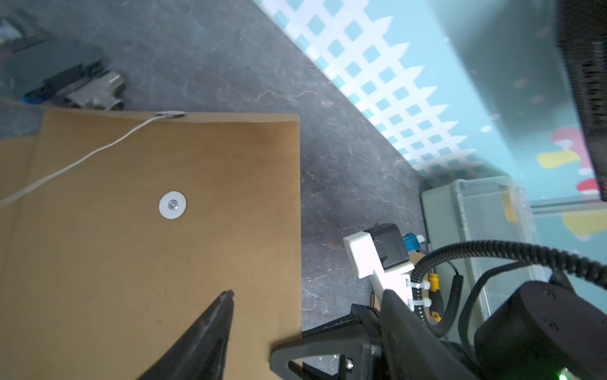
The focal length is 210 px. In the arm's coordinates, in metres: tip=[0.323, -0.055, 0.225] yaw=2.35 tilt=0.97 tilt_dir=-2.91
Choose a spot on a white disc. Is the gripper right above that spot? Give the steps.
White disc: at (171, 206)
Going straight down, the gripper lands at: (221, 281)
Gap right in the picture ≈ -0.047 m
Gap up in the picture ≈ 0.062 m
Picture right, in the arm's axes = (cos(yaw), sin(yaw)) = (cos(2.35), sin(2.35)) = (-0.703, 0.711)
Picture up, in the arm's axes = (-sin(yaw), cos(yaw)) = (-0.711, -0.703)
Move = gap right * picture right + gap up * picture up = -0.047 * (-0.703, 0.711) + 0.062 * (-0.711, -0.703) = (-0.011, -0.077) m
Goal = tip + move = (0.323, -0.055) + (-0.011, -0.077) = (0.312, -0.132) m
Distance to move = sqrt((-0.011)^2 + (-0.077)^2) = 0.078 m
Lined up (within 0.02 m)? 0.078 >= 0.02, so no
